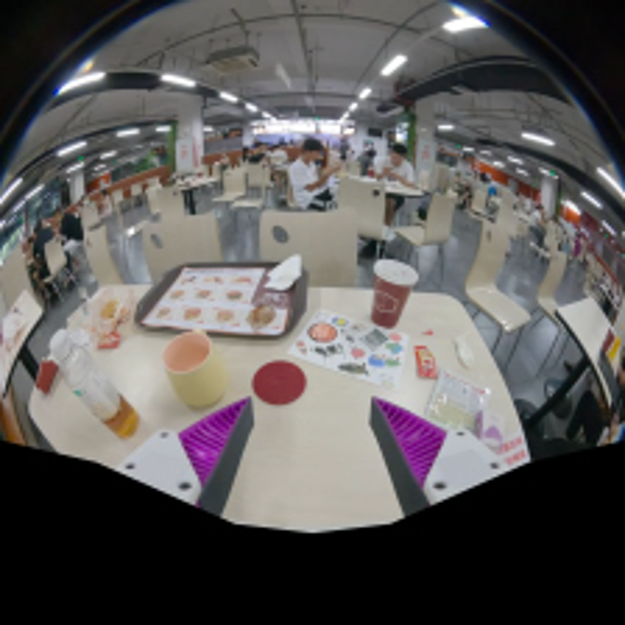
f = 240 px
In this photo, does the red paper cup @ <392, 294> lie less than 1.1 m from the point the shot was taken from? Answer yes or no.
Yes.
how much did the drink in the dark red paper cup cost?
Can't tell the price from the photo.
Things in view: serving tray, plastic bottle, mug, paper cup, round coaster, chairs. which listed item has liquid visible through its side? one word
Bottle
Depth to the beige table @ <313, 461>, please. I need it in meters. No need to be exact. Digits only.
0.29
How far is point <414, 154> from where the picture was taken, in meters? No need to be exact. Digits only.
5.19
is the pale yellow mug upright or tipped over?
It's standing upright.
